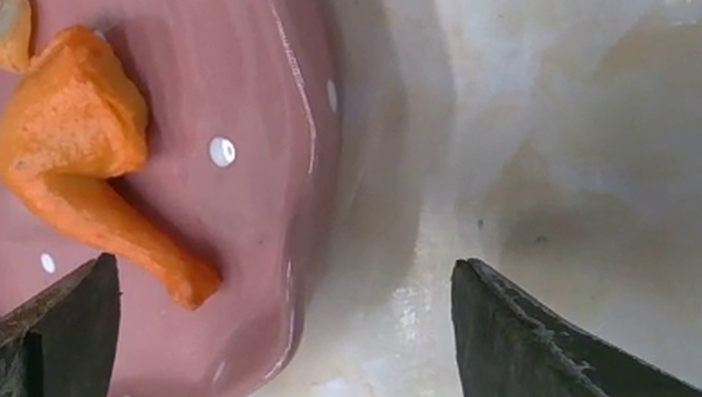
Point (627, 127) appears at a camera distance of 5.4 in.
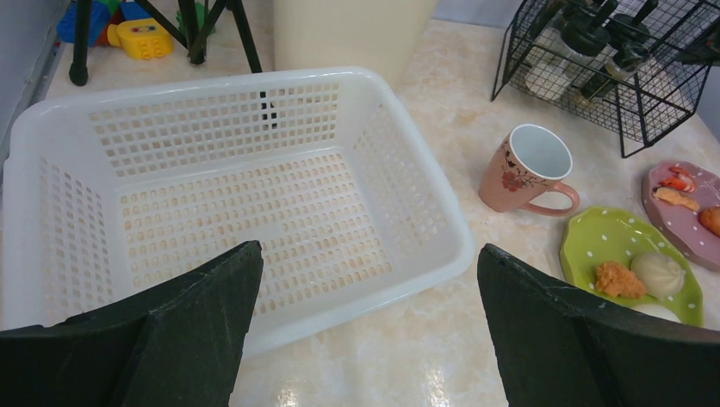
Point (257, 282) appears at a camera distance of 5.7 in.
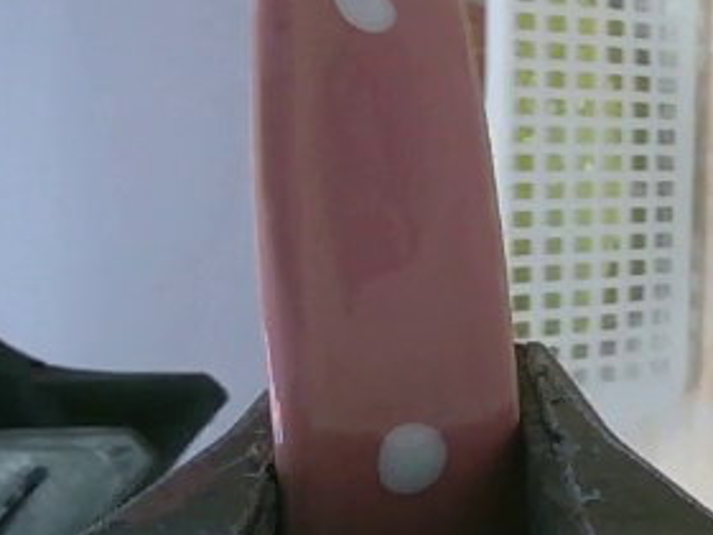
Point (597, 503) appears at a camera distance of 3.5 in.
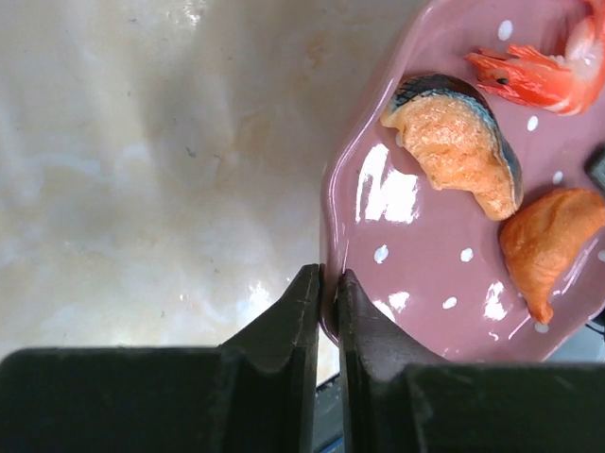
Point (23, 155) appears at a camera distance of 5.4 in.
